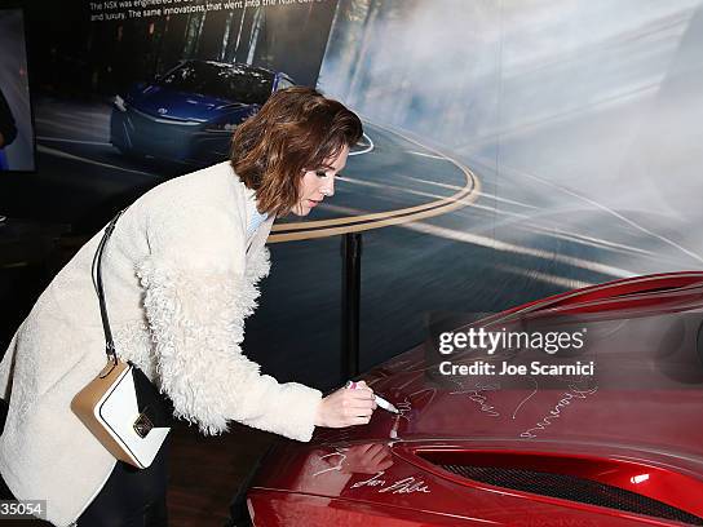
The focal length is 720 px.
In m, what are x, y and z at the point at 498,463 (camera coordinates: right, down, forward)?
(0.22, 0.30, 1.09)

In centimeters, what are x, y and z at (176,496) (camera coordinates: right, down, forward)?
(-64, 85, 262)

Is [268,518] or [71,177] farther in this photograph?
[71,177]

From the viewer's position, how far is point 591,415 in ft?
3.83

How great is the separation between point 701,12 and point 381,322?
1.87m

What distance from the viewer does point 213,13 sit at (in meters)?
3.74

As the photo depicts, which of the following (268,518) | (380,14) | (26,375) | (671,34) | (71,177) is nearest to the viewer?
(268,518)

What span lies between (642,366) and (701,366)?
10 cm

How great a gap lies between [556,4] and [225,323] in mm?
2468

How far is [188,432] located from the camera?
3285 millimetres

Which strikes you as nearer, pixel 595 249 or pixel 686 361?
pixel 686 361

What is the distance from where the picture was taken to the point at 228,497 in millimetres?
2624

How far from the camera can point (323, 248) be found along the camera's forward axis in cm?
357

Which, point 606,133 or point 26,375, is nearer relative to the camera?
point 26,375

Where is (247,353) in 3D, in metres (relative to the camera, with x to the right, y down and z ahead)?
(-0.55, 0.47, 3.79)

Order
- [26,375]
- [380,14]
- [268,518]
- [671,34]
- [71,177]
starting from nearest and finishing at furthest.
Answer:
[268,518], [26,375], [671,34], [380,14], [71,177]

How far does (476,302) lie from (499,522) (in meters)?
2.41

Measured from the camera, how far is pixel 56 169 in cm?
439

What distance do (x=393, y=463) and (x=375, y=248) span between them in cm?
241

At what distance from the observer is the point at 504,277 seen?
10.5ft

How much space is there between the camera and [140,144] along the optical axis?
4026 mm

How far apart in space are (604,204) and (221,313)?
2305 mm

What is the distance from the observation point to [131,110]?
4.06 meters
